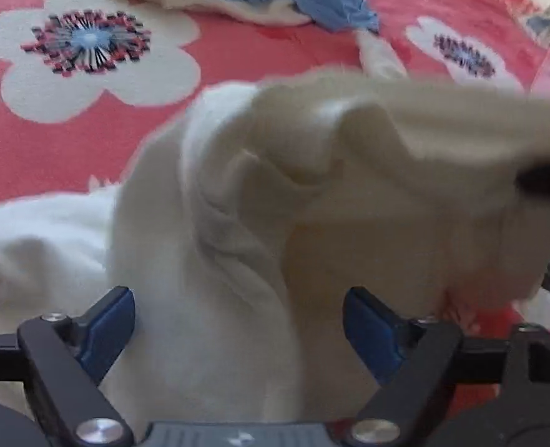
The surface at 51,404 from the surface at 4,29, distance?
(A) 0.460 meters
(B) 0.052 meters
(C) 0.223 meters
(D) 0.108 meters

A

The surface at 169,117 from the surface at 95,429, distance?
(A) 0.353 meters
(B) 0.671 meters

A

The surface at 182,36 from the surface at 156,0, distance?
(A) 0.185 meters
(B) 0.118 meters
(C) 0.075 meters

C

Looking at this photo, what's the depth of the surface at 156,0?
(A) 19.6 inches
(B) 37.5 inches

A

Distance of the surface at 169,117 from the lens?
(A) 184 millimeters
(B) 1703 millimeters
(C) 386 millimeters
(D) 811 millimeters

C

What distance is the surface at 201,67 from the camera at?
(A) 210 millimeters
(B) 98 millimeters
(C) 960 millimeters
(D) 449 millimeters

D

